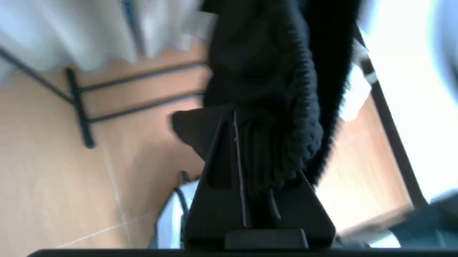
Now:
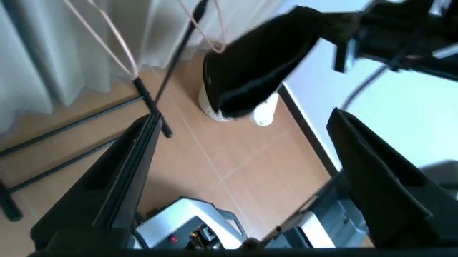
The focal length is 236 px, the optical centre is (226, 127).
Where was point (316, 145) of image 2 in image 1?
[402, 158]
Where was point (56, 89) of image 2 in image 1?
[141, 36]
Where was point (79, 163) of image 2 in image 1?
[147, 112]
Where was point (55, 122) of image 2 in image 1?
[136, 70]
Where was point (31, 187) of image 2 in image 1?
[106, 123]
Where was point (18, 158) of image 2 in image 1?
[102, 95]
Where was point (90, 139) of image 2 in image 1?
[161, 92]
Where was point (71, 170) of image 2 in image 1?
[139, 117]
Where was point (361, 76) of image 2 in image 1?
out of view
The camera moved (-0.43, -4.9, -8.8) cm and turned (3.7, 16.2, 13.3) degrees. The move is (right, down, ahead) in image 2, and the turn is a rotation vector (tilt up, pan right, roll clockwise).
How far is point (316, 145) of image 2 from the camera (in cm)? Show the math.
Same point in image 1: (402, 158)
Lens distortion: small
Without the rotation = (402, 158) rotated by (-3.7, -16.2, -13.3) degrees = (319, 139)
Shift in y = 139 - 145 = -6 px, too small to triangulate
Estimated depth ~ 181.4 cm
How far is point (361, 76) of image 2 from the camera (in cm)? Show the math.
Same point in image 1: out of view, so can't triangulate
Estimated depth ~ 137.7 cm
